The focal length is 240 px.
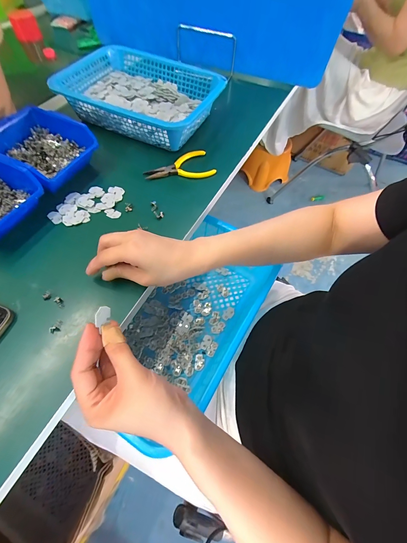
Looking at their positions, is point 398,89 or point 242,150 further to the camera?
point 398,89

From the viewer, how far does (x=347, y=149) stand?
3.410 feet

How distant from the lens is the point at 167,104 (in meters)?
0.513

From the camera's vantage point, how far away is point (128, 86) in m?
0.527

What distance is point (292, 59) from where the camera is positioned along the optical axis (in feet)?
2.492

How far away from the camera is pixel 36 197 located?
346mm

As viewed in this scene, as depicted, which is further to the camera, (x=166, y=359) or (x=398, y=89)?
(x=398, y=89)

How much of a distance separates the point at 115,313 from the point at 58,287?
8.3cm

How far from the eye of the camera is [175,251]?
0.284 meters

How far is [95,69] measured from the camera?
20.73 inches

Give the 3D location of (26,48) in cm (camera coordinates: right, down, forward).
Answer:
(-53.5, -67.3, 73.6)

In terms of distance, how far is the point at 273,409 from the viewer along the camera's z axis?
0.303m

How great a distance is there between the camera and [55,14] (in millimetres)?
807

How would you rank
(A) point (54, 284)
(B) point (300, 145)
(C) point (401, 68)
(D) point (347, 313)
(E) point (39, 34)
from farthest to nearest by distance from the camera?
(B) point (300, 145) > (C) point (401, 68) > (E) point (39, 34) > (A) point (54, 284) > (D) point (347, 313)

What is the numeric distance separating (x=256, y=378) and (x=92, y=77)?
66.8 centimetres

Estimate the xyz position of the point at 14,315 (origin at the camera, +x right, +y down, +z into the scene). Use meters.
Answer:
(-0.227, 0.053, 0.293)

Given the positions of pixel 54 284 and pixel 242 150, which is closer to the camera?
pixel 54 284

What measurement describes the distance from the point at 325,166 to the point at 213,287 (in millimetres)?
1578

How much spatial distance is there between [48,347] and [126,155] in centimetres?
43.9

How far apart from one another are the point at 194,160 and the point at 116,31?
57.9 cm

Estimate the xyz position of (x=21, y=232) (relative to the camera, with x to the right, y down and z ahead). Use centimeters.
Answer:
(-27.0, -5.8, 36.2)

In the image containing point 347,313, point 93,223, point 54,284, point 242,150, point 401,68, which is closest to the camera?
point 347,313

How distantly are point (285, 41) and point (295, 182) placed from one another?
3.090ft
